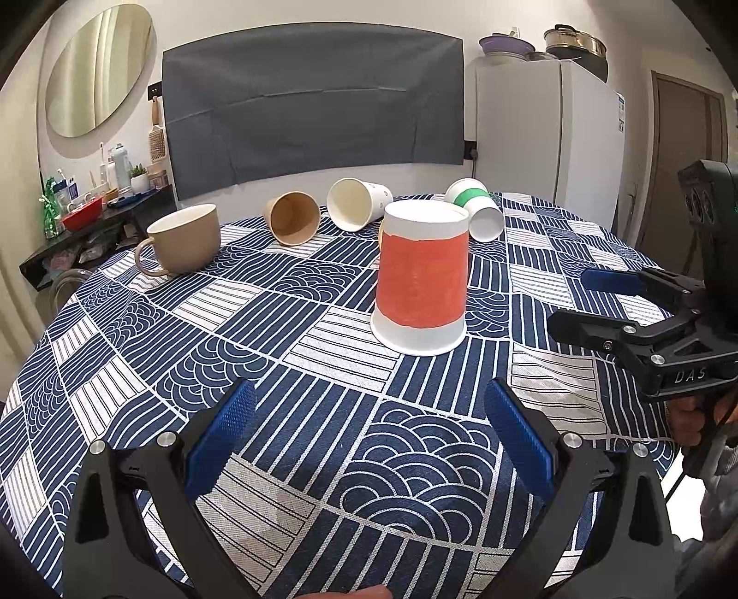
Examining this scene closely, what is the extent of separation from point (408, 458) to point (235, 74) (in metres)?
1.114

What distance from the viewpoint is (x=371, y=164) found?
3.282 feet

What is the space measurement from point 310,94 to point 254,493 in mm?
1072

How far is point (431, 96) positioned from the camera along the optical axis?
0.911 metres

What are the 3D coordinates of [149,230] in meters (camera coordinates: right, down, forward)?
(-0.278, -0.088, 0.275)

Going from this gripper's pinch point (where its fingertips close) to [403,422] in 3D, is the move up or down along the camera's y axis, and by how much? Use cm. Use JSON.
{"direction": "down", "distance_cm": 3.3}

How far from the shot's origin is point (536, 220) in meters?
0.466

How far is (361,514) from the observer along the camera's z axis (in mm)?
103

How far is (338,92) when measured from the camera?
2.672 feet

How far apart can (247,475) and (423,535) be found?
0.091 meters

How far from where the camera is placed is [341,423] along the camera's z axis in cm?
14.8

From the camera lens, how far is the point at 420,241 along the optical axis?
15.6cm

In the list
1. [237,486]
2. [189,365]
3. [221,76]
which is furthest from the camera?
[221,76]

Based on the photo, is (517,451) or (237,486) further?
(237,486)

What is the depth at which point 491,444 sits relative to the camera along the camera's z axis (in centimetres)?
12.9

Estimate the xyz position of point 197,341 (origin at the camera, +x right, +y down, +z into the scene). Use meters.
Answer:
(-0.141, 0.035, 0.203)

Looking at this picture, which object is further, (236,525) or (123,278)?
(123,278)

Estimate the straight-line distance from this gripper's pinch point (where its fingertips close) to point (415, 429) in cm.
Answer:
4.6

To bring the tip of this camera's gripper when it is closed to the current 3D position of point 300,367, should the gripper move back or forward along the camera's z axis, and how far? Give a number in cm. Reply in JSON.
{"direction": "forward", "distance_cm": 5.3}

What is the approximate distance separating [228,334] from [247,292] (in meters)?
0.064

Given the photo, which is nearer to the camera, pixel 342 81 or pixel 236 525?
pixel 236 525

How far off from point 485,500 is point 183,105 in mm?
1179

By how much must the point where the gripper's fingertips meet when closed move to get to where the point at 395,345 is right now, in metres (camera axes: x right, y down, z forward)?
(0.019, -0.003, 0.066)

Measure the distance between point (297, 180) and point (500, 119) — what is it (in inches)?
33.05

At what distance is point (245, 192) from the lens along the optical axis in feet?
2.974

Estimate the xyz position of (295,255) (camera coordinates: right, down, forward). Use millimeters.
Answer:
(-87, -53, 332)

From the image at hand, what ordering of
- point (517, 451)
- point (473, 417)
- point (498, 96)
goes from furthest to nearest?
point (498, 96), point (473, 417), point (517, 451)
